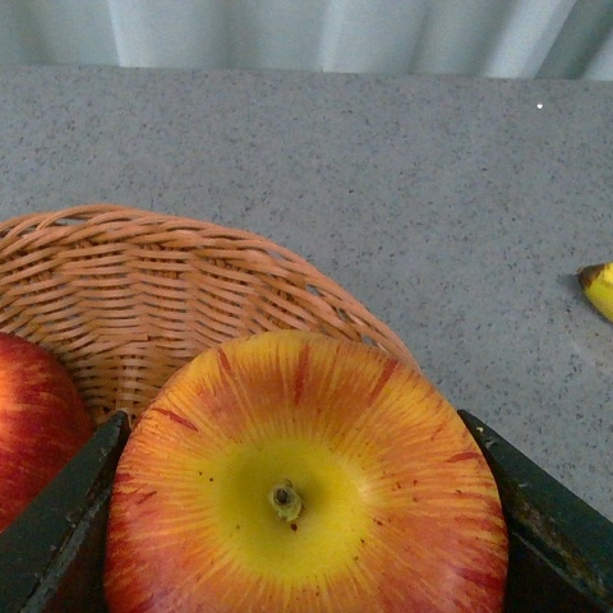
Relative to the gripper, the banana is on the right.
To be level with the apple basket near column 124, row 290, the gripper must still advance 0.11m.
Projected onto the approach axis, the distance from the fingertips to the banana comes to 0.13m.
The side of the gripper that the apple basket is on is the left.
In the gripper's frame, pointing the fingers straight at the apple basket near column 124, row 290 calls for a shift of 0.05m left and 0.03m down.
